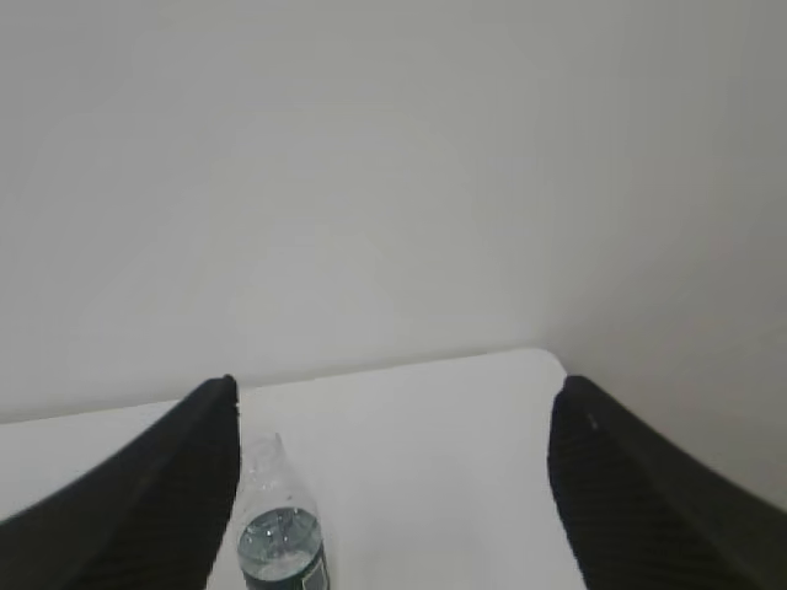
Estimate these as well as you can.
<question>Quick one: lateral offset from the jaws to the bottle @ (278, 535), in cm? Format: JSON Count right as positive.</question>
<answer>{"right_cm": -6.9}</answer>
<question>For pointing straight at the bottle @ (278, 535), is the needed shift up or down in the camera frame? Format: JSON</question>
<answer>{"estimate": "down"}</answer>
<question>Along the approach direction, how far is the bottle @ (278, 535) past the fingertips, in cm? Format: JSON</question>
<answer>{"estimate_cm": 18.8}</answer>
